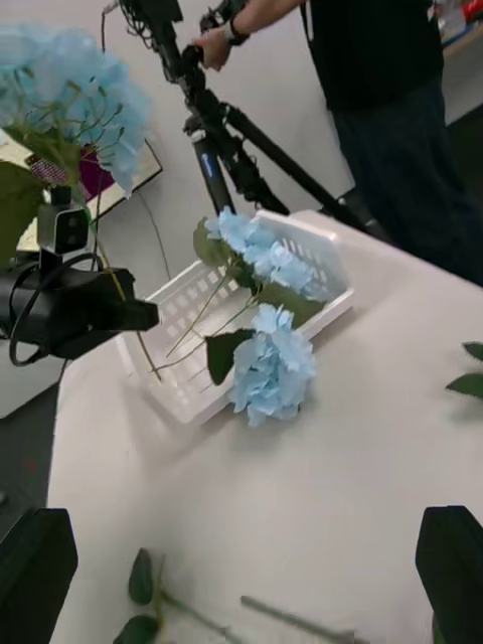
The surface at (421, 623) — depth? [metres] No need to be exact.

0.32 metres.

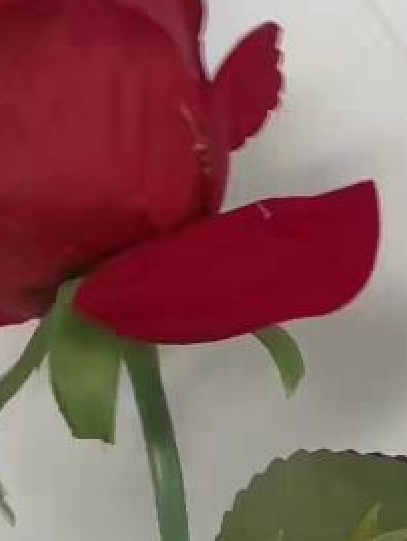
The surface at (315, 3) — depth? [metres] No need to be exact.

0.21 metres.

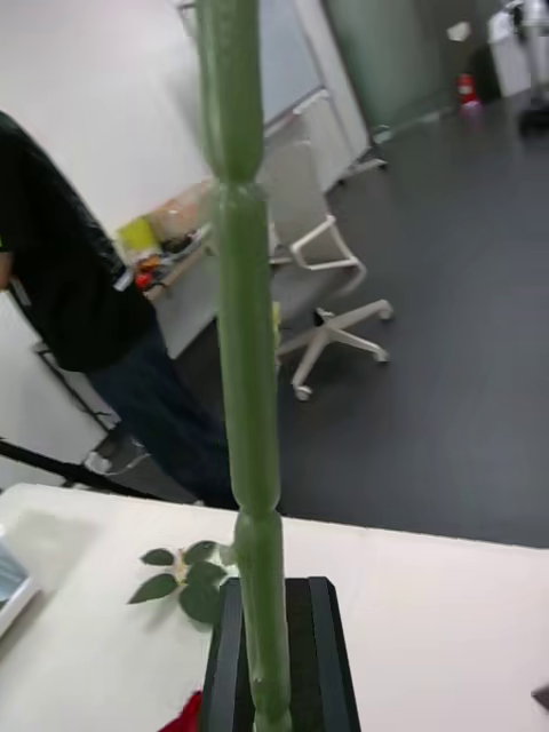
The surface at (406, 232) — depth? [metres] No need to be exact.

2.96 metres.

